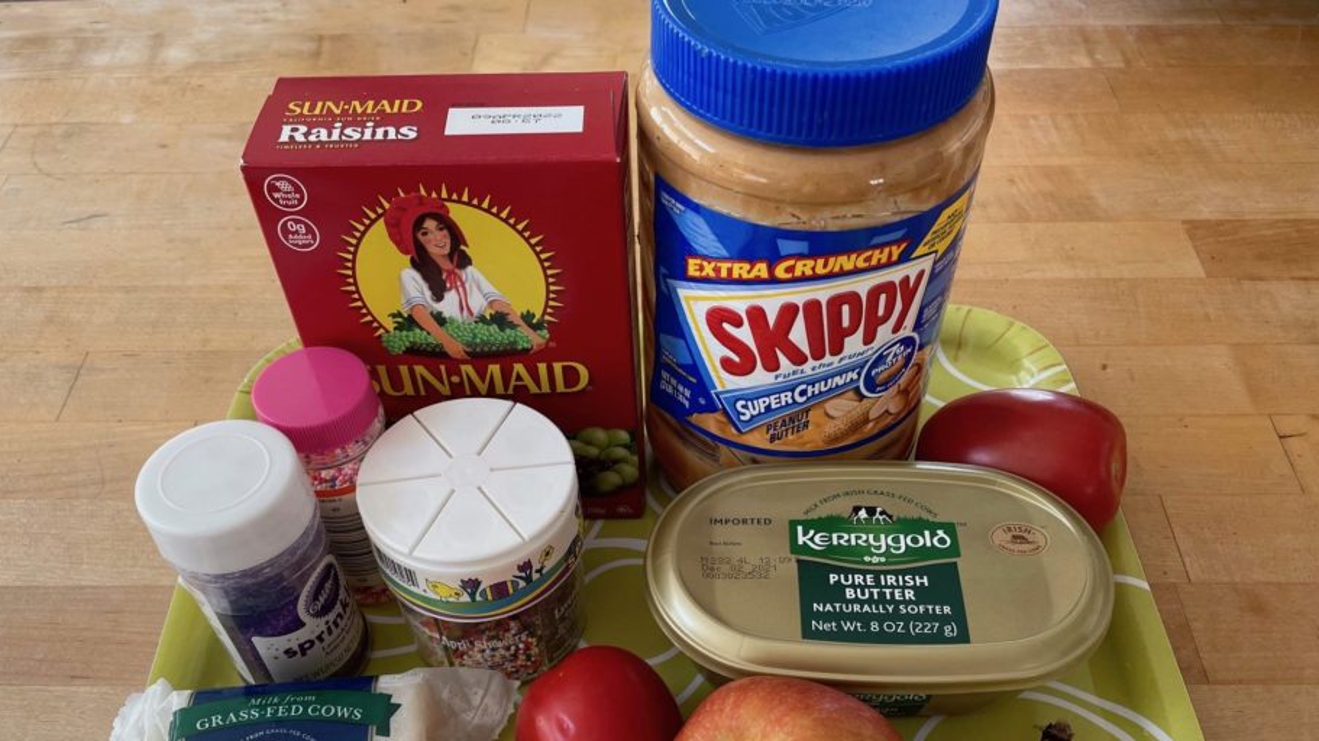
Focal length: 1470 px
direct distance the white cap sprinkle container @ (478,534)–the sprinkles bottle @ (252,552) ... 66 mm.
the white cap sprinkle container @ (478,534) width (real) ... 63 mm.
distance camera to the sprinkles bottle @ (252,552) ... 428 mm.
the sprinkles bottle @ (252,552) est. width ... 44 mm.
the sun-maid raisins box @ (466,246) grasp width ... 117 mm.
